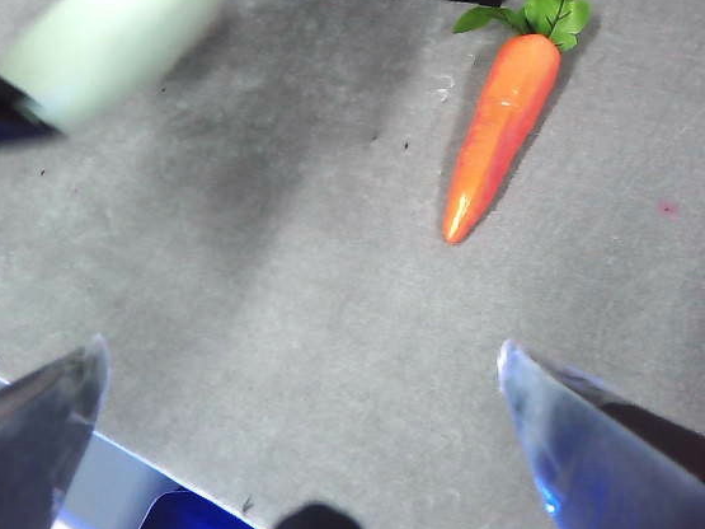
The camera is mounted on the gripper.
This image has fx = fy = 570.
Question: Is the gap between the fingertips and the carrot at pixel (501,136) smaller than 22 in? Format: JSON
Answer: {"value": true}

